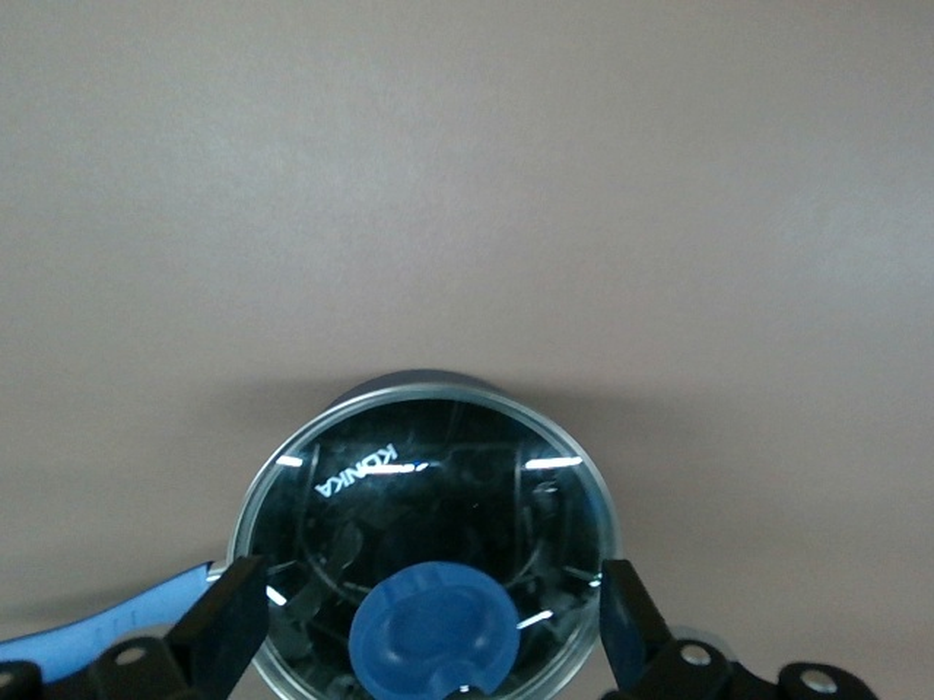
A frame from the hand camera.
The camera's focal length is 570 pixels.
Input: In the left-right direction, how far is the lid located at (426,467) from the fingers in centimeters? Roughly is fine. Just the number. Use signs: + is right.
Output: -1
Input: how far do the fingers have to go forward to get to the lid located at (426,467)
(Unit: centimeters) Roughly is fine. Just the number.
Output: 8
